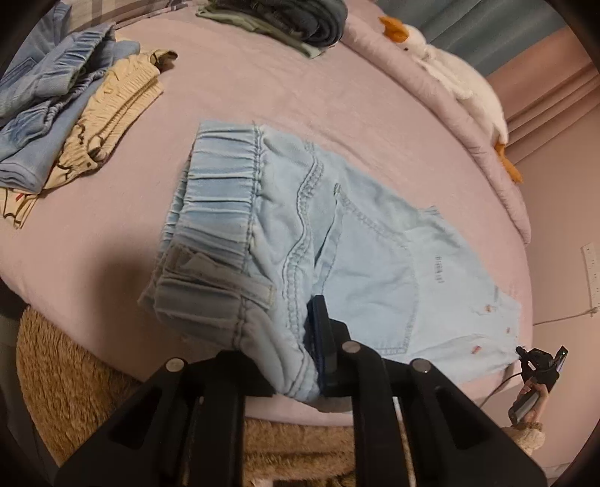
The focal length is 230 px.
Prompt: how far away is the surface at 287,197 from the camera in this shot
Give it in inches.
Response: About 5.2 in from the camera.

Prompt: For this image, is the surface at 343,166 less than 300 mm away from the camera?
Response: Yes

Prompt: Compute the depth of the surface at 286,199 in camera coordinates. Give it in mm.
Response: That's 130 mm.

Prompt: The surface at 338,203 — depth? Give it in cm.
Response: The depth is 17.8 cm.

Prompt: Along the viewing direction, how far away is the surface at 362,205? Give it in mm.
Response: It's about 195 mm away.

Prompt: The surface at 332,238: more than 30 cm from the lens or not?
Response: No

